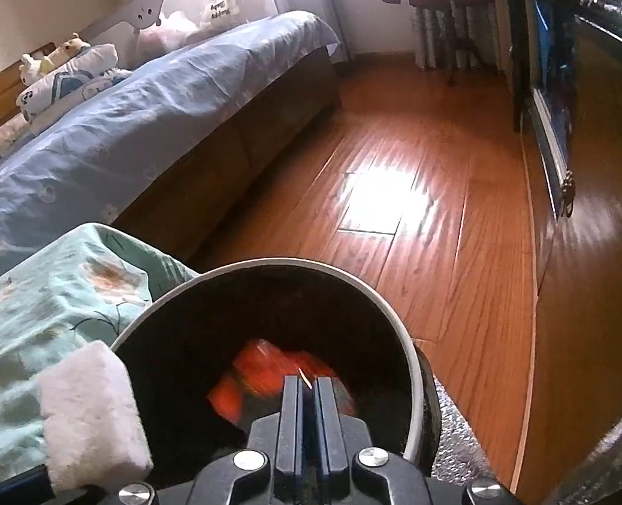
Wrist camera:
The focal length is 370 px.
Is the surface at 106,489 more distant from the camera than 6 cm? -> yes
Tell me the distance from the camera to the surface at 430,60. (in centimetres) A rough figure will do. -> 188
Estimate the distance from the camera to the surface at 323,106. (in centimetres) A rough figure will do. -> 155
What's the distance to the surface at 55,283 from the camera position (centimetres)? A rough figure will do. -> 26
